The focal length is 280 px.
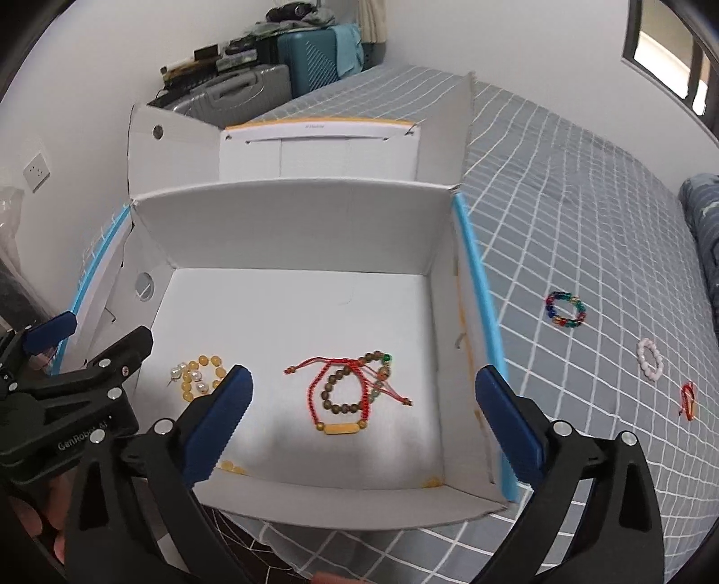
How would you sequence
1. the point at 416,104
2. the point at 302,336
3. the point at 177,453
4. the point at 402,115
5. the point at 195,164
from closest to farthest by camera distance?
the point at 177,453
the point at 302,336
the point at 195,164
the point at 402,115
the point at 416,104

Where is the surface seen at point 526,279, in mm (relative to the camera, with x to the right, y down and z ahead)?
(210, -18, 320)

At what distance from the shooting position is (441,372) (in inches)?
9.18

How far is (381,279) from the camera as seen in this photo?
0.303 m

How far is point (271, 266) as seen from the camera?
302 mm

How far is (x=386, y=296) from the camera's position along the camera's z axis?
0.292 meters

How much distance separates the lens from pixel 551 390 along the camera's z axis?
0.757 feet

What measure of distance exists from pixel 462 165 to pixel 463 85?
8.9 centimetres

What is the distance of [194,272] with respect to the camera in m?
0.300

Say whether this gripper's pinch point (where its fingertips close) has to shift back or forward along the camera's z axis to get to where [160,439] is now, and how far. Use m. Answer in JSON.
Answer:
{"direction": "back", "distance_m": 0.076}

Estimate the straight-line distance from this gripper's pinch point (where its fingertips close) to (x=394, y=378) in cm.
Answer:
12.4

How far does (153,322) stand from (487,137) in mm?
802

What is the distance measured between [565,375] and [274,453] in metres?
0.306

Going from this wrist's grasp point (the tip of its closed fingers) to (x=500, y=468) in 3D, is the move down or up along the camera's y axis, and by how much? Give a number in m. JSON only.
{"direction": "down", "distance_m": 0.053}

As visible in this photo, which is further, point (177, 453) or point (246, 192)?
point (246, 192)

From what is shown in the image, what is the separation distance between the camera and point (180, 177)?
0.292m

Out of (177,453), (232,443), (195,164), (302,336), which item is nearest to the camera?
(177,453)

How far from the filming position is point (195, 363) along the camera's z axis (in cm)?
23.6

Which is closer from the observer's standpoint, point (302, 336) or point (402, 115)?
point (302, 336)

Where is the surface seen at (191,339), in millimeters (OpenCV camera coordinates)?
(-190, 51, 253)

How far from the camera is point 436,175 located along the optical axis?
0.946 feet

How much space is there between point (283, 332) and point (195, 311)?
4.52 inches

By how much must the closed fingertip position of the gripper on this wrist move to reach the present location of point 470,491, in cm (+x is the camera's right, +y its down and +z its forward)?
(6.7, 9.5, 0.9)

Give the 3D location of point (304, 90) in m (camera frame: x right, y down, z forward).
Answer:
(-0.219, -0.713, 0.770)

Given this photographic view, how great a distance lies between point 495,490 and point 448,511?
0.028m

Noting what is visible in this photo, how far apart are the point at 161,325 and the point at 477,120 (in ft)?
2.898

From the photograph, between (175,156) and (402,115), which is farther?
(402,115)
